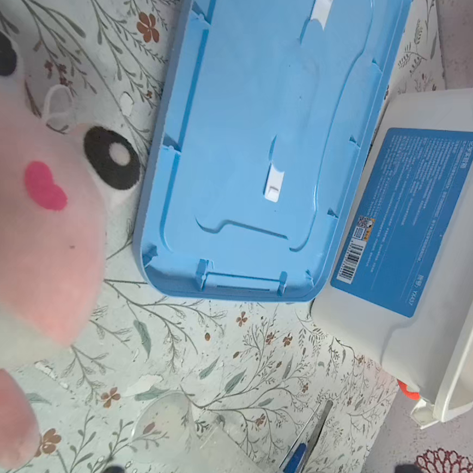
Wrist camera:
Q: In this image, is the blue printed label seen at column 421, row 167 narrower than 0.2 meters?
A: Yes.
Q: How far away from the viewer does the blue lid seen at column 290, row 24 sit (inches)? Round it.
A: 11 inches from the camera.
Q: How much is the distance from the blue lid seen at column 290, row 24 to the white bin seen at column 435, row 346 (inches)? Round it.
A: approx 11 inches
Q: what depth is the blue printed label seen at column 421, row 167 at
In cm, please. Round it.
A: Somewhere near 38 centimeters.
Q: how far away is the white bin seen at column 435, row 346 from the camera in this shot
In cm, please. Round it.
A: Close to 34 centimeters.
